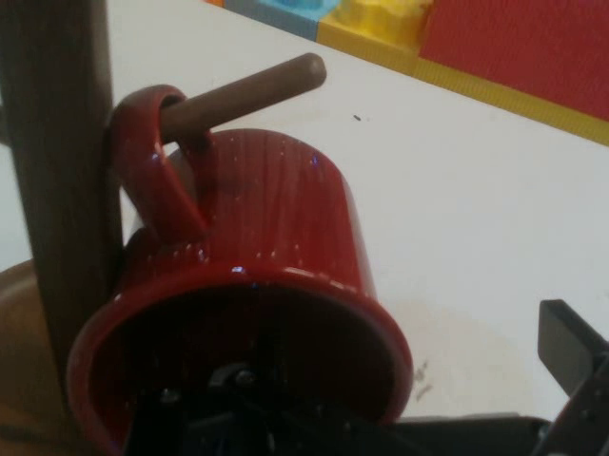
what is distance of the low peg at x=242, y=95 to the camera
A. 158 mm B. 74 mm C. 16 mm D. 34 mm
A
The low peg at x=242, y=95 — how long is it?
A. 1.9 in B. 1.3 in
A
